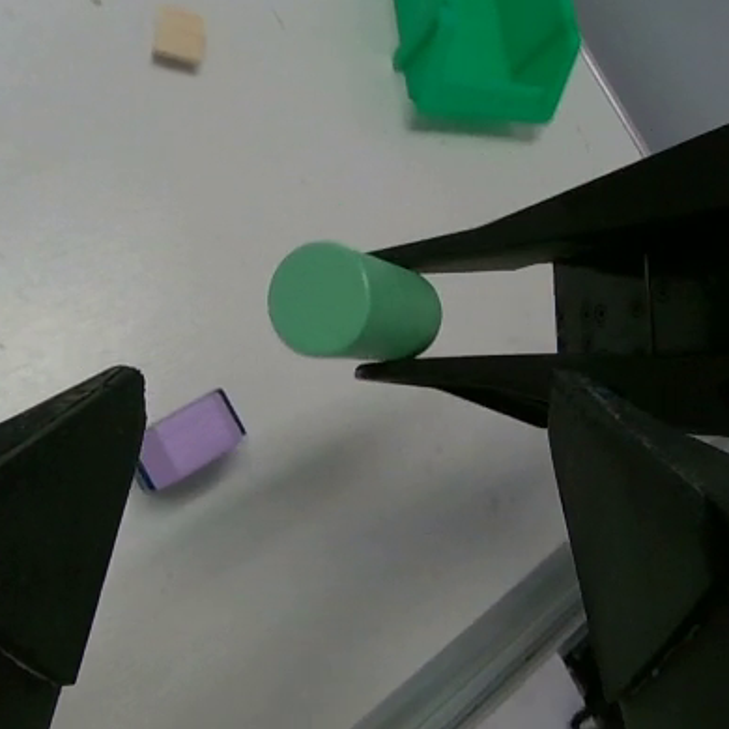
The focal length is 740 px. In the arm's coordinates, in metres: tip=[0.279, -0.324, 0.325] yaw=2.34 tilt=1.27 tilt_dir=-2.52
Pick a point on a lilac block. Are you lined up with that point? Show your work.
Lilac block: pixel (202, 430)
Spot straight below the gripper: (124, 503)
Error right in the picture: about 0.026 m
Error up in the picture: about 0.031 m
Picture right, in the arm's axes = (cos(yaw), sin(yaw)) = (cos(2.34), sin(2.34)) = (-0.696, 0.718)
Picture up, in the arm's axes = (-sin(yaw), cos(yaw)) = (-0.718, -0.696)
Move = error right * picture right + error up * picture up = 0.026 * (-0.696, 0.718) + 0.031 * (-0.718, -0.696) = (-0.040, -0.003) m
New position = tip + move = (0.279, -0.324) + (-0.040, -0.003) = (0.239, -0.327) m
Distance to move = sqrt((-0.040)^2 + (-0.003)^2) = 0.040 m
Lined up (within 0.02 m)? 0.040 >= 0.02, so no
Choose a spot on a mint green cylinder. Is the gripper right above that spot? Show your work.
Mint green cylinder: pixel (339, 303)
Spot straight below the gripper: (124, 503)
Error right in the picture: about 0.009 m
Error up in the picture: about 0.027 m
Picture right, in the arm's axes = (cos(yaw), sin(yaw)) = (cos(2.34), sin(2.34)) = (-0.696, 0.718)
Picture up, in the arm's axes = (-sin(yaw), cos(yaw)) = (-0.718, -0.696)
Move = error right * picture right + error up * picture up = 0.009 * (-0.696, 0.718) + 0.027 * (-0.718, -0.696) = (-0.026, -0.012) m
New position = tip + move = (0.279, -0.324) + (-0.026, -0.012) = (0.253, -0.336) m
Distance to move = sqrt((-0.026)^2 + (-0.012)^2) = 0.029 m
Lined up (within 0.02 m)? 0.029 >= 0.02, so no
